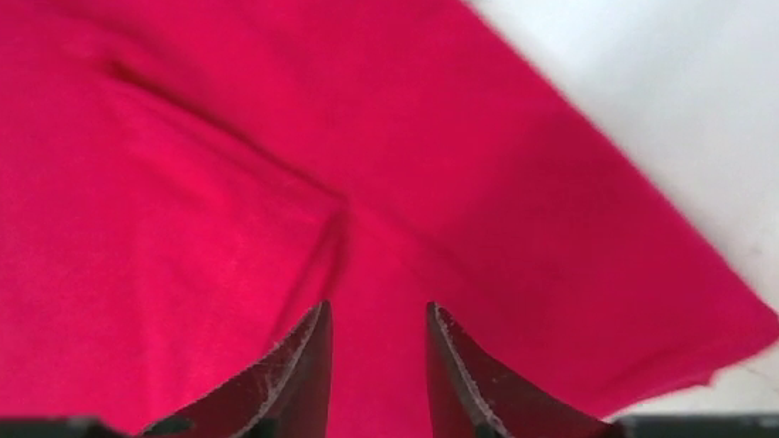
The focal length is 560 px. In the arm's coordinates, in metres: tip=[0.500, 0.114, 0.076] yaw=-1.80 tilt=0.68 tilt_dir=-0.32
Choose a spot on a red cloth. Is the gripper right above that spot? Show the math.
Red cloth: at (219, 116)
Going straight down, the gripper lands at: (366, 273)
Offset right in the picture ≈ -0.050 m
Offset up in the picture ≈ 0.057 m
Picture right, in the arm's axes = (cos(yaw), sin(yaw)) = (cos(-1.80), sin(-1.80)) = (-0.227, -0.974)
Picture up, in the arm's axes = (-sin(yaw), cos(yaw)) = (0.974, -0.227)
Move = offset right × picture right + offset up × picture up = -0.050 × (-0.227, -0.974) + 0.057 × (0.974, -0.227) = (0.067, 0.036) m
New position = tip + move = (0.500, 0.114) + (0.067, 0.036) = (0.567, 0.150) m
Length of the move = √(0.067² + 0.036²) = 0.076 m
Lined up (within 0.02 m)? 0.076 ≥ 0.02, so no
